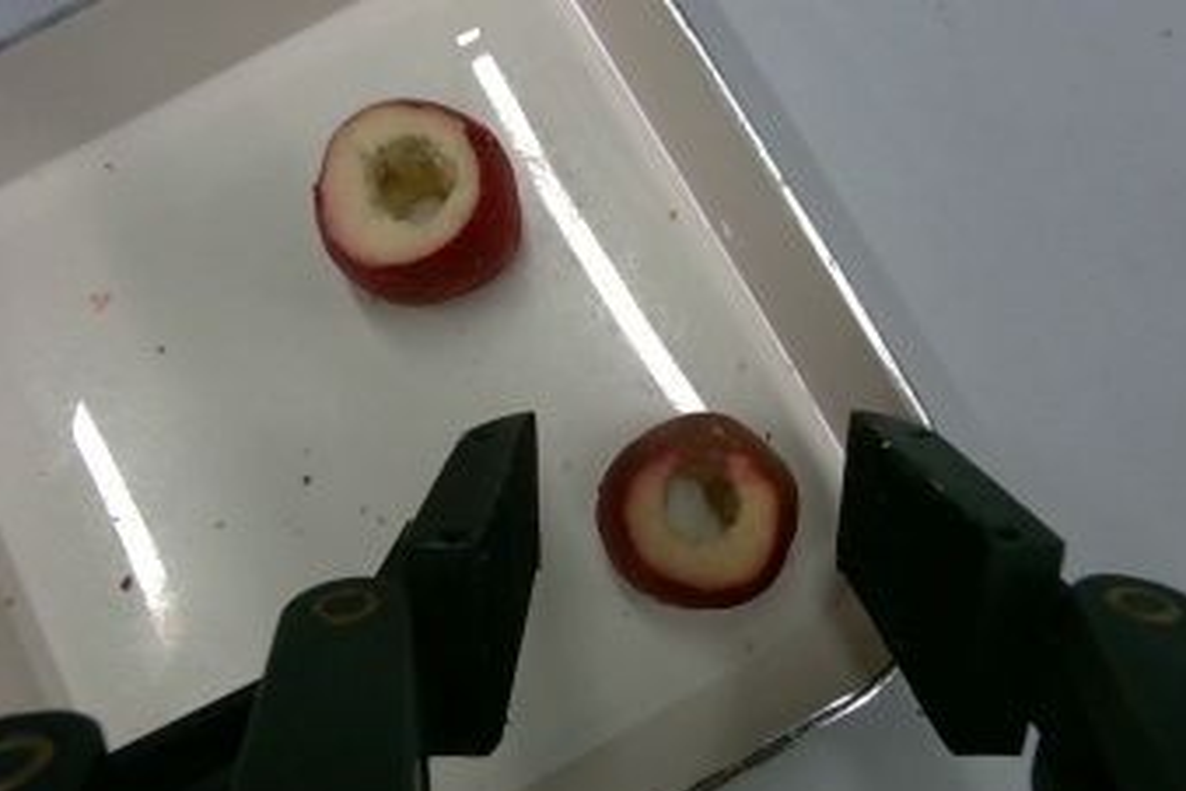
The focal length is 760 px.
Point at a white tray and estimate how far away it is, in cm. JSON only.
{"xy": [208, 414], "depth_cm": 12.8}
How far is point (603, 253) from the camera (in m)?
0.13
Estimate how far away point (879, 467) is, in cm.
8.7
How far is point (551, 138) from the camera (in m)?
0.13
